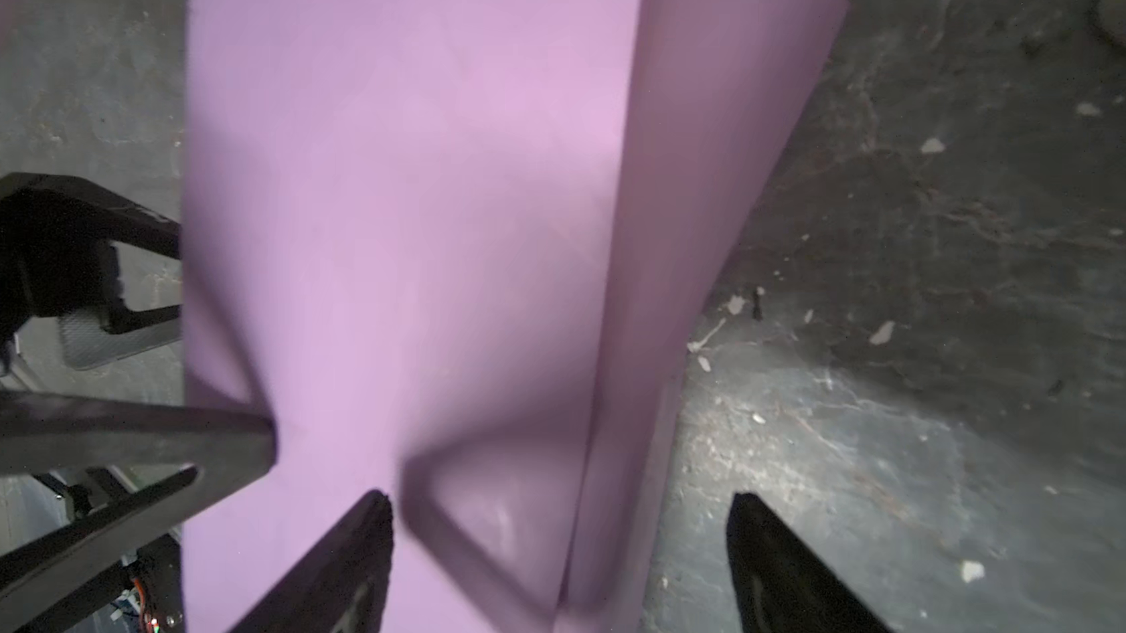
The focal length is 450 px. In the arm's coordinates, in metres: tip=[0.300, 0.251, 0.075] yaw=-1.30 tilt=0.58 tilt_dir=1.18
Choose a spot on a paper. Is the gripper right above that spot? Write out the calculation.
Paper: at (421, 132)
Spot straight below the gripper: (646, 392)
Error right in the image: about -0.012 m
Error up in the image: about 0.071 m
Image right, in the arm's axes = (cos(yaw), sin(yaw)) = (cos(-1.30), sin(-1.30)) = (0.267, -0.964)
Image up, in the arm's axes = (-sin(yaw), cos(yaw)) = (0.964, 0.267)
Move = error right * image right + error up * image up = -0.012 * (0.267, -0.964) + 0.071 * (0.964, 0.267) = (0.065, 0.031) m
Target = tip + move = (0.300, 0.251) + (0.065, 0.031) = (0.365, 0.282) m
Distance to move = sqrt(0.065^2 + 0.031^2) = 0.072 m
Lined up (within 0.02 m)? 0.072 >= 0.02, so no
